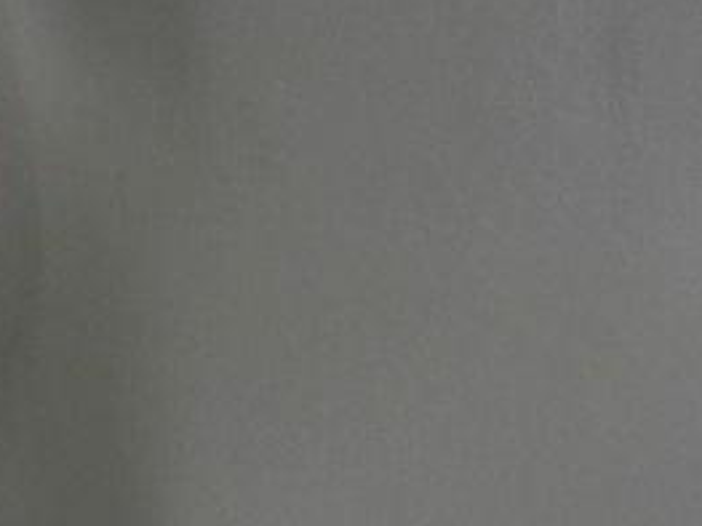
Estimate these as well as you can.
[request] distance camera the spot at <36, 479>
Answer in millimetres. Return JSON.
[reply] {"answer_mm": 300}
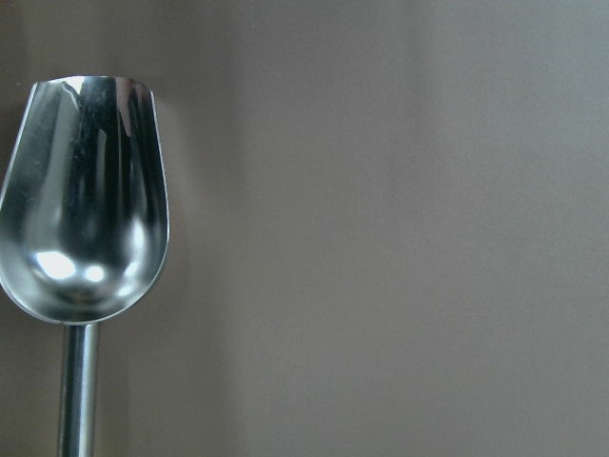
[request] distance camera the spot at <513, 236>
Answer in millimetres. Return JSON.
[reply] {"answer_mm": 298}
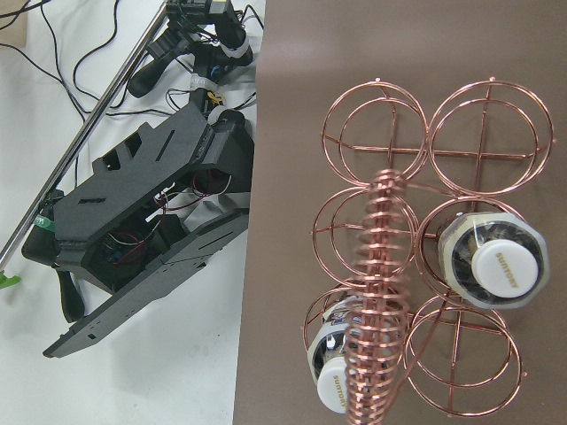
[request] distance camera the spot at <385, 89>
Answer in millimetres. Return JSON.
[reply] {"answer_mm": 451}
